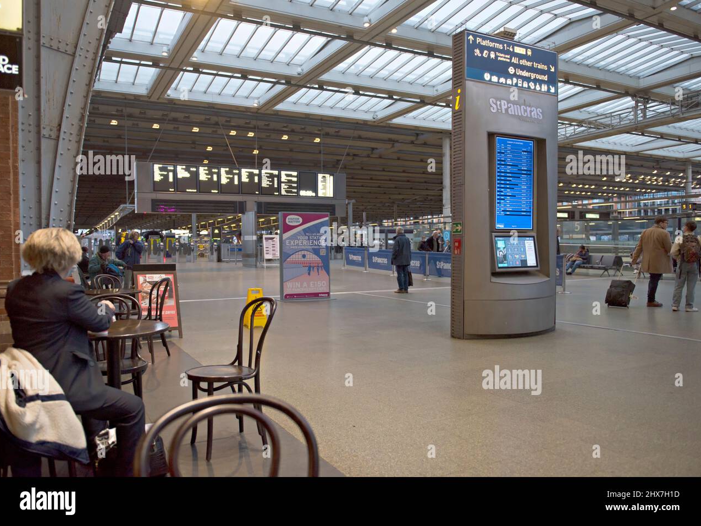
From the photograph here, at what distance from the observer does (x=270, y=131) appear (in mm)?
23088

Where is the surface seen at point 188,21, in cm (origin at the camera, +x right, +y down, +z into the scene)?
(-382, -571, 1249)

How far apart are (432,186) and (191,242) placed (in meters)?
18.5

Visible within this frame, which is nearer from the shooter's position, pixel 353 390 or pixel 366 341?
pixel 353 390

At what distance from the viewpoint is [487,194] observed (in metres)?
7.31

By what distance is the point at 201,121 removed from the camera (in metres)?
21.4

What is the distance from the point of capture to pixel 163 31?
13.6 m

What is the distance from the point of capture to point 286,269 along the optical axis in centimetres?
1209

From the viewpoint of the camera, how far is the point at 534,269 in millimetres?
7770

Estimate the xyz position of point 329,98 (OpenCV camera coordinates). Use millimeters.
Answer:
(-788, -6030, 19436)

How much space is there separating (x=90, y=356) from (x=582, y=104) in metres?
20.4

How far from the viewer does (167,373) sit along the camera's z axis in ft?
18.7

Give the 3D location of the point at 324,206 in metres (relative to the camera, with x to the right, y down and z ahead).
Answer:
(-1.07, -2.31, 21.45)

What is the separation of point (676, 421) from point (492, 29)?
12.4 meters

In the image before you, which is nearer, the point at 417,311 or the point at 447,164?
the point at 417,311

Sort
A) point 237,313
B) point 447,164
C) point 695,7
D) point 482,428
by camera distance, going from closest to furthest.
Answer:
point 482,428 < point 237,313 < point 695,7 < point 447,164

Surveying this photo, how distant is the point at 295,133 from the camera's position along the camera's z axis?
23496 millimetres

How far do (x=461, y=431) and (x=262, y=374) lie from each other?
7.82 ft

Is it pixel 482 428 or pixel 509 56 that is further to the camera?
pixel 509 56

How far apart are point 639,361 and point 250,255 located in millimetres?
22526

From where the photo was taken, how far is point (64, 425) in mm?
2340

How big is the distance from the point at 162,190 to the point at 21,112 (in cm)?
1299

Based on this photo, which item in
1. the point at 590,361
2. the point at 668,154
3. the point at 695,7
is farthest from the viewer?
the point at 668,154
